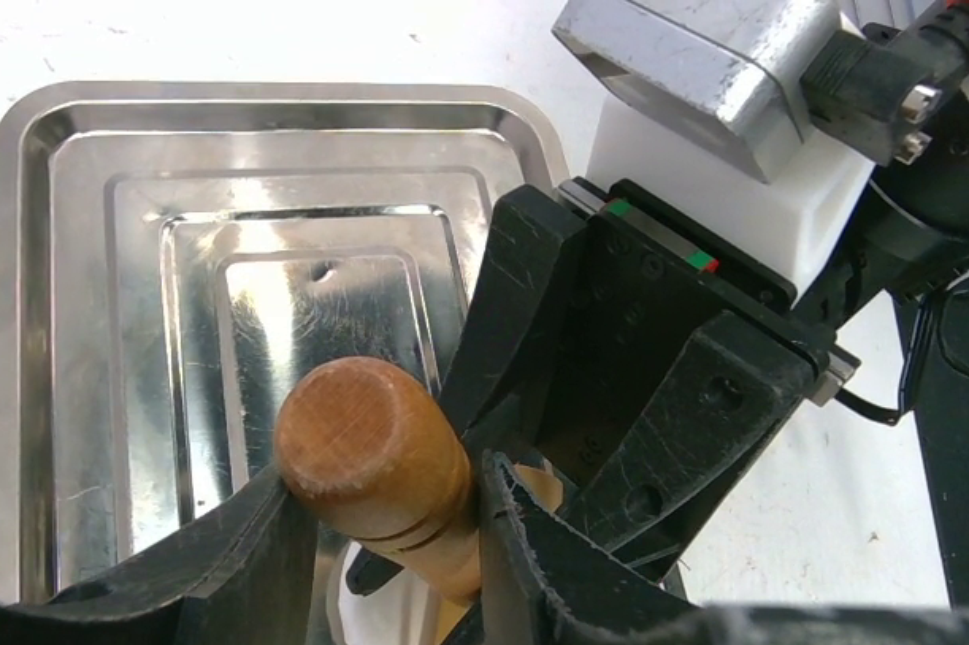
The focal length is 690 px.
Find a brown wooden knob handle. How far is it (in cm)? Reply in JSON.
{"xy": [373, 460], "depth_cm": 10.8}
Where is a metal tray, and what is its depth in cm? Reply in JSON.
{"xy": [241, 222], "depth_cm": 30.8}
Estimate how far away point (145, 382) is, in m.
0.275
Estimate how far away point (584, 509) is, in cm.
16.6
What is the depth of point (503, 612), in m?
0.088
